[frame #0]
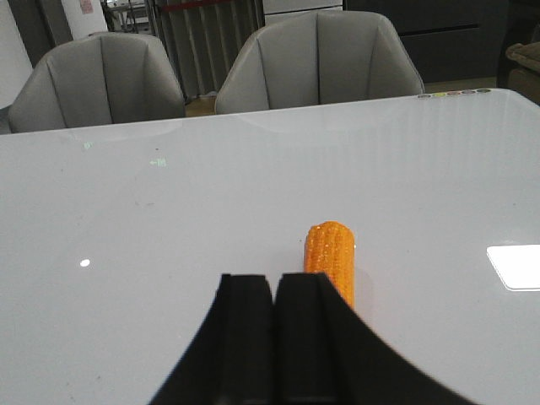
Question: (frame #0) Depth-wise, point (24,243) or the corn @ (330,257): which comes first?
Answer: corn @ (330,257)

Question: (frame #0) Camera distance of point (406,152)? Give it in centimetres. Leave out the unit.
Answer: 61.6

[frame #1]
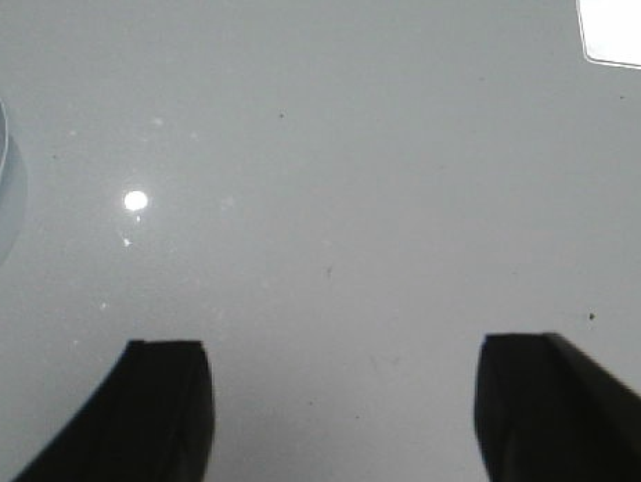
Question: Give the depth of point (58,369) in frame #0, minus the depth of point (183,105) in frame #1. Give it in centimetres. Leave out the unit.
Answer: -10.6

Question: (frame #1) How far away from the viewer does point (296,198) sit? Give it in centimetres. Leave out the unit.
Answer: 41.0

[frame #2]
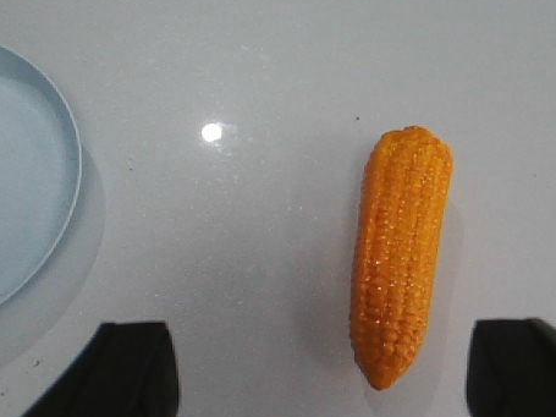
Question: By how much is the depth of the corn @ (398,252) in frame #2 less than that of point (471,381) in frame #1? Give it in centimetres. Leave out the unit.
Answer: 7.4

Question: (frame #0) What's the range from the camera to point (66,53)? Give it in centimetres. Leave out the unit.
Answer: 118.5

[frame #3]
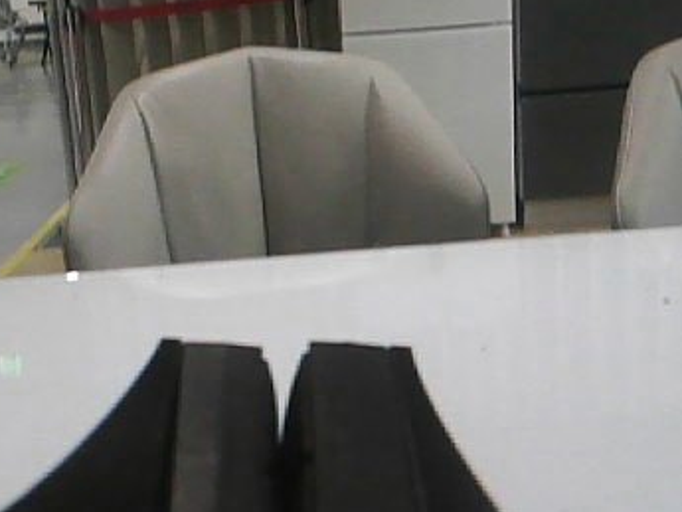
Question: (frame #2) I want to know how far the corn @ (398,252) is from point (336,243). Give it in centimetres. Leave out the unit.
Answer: 5.3

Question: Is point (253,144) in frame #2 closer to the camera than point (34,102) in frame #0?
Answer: Yes.

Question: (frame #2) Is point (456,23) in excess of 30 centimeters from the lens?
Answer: Yes.

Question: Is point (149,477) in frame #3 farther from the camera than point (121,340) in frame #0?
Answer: No.

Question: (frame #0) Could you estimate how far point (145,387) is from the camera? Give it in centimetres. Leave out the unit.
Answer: 30.7

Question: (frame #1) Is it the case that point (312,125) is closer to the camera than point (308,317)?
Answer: No.

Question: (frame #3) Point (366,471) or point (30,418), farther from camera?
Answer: point (30,418)

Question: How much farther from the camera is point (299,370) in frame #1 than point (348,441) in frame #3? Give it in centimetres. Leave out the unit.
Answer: 26.6

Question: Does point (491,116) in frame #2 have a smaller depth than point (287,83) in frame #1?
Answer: Yes.

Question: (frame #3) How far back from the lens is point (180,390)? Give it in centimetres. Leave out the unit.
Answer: 10.4

